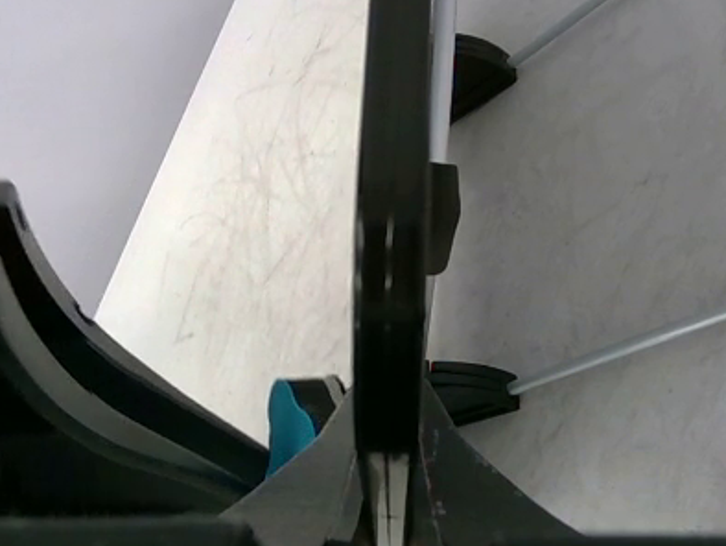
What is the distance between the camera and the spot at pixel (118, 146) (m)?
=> 0.761 m
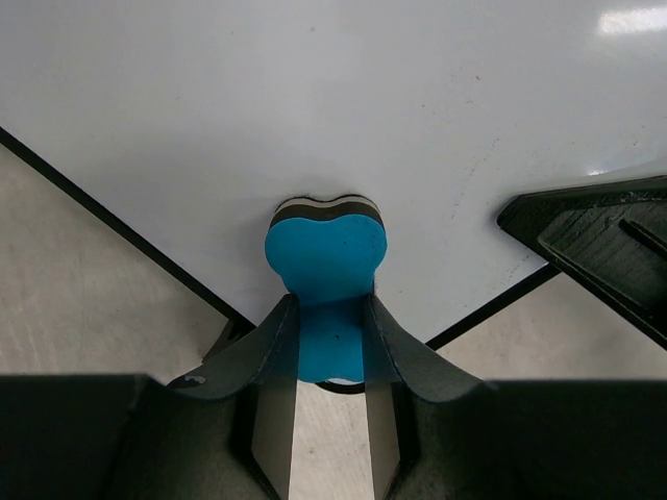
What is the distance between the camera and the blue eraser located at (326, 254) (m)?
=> 0.130 m
